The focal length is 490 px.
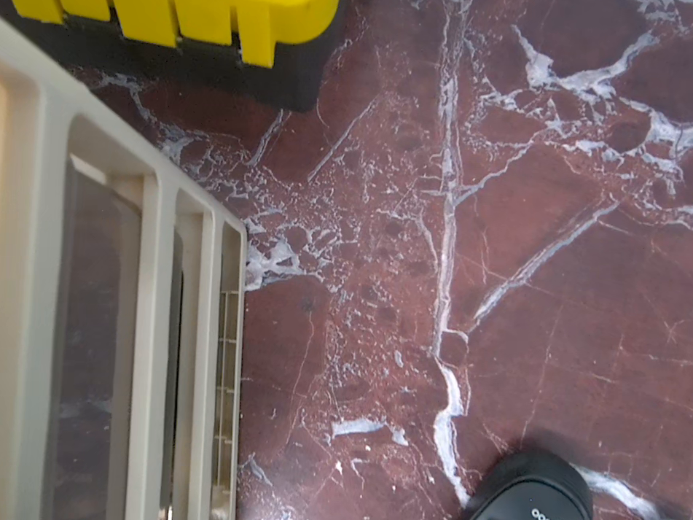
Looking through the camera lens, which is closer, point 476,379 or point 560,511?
point 560,511

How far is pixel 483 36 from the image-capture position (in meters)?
0.348

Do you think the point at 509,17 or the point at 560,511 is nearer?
the point at 560,511

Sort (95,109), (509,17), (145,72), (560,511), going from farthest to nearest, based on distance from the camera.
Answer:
(509,17) > (145,72) > (560,511) > (95,109)

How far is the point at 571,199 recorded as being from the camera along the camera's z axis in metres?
0.341

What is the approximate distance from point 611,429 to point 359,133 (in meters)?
0.239

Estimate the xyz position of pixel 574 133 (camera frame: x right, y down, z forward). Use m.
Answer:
(0.146, -0.077, 0.344)

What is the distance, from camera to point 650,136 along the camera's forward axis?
1.133ft

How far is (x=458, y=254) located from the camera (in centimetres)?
33.7

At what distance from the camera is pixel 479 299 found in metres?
0.335

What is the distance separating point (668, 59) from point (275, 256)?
282 millimetres

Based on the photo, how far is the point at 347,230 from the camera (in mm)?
336

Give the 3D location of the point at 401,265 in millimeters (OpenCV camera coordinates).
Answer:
(35, 4, 335)

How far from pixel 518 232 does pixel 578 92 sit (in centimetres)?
9.5

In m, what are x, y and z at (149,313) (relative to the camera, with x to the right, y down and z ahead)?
(-0.061, 0.015, 0.144)

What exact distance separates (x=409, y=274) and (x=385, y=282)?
1.7 cm

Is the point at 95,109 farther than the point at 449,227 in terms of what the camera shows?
No

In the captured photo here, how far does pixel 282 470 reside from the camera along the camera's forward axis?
0.323 meters

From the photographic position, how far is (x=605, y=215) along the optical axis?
341 mm

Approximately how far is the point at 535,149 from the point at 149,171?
0.888 feet

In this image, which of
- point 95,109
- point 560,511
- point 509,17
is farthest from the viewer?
point 509,17

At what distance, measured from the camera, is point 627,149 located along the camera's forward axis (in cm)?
34.4

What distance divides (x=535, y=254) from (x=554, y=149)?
6.6 centimetres
